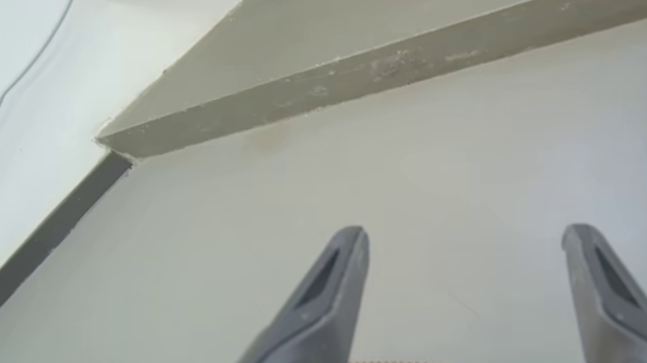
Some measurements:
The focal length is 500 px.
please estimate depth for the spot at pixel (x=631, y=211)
41.1 centimetres, roughly.
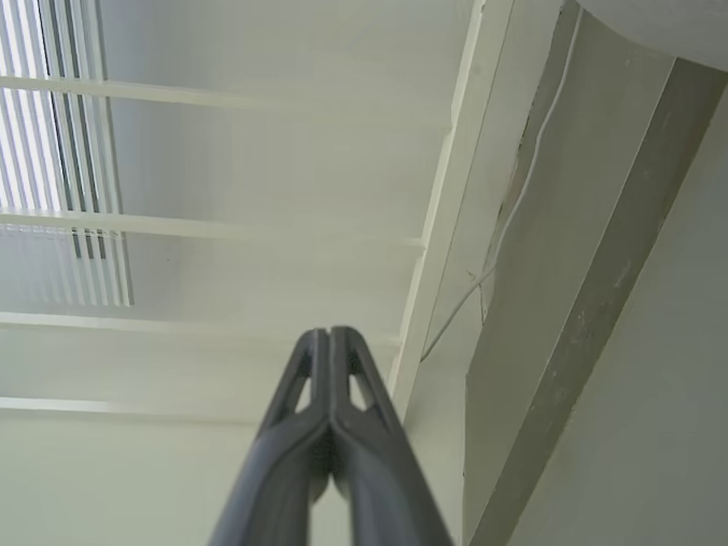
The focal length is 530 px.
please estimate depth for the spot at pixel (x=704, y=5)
24.0 centimetres, roughly.
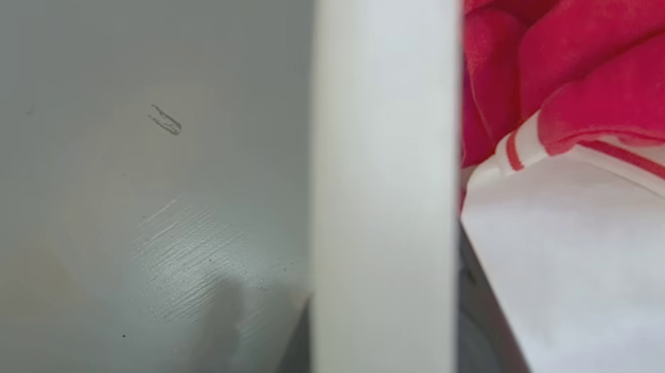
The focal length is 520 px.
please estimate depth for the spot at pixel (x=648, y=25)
13.0 centimetres, roughly.
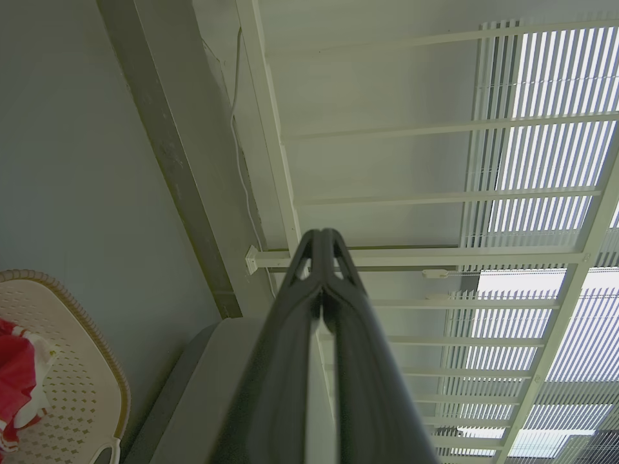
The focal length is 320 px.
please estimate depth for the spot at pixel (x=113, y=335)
58.0 centimetres, roughly.
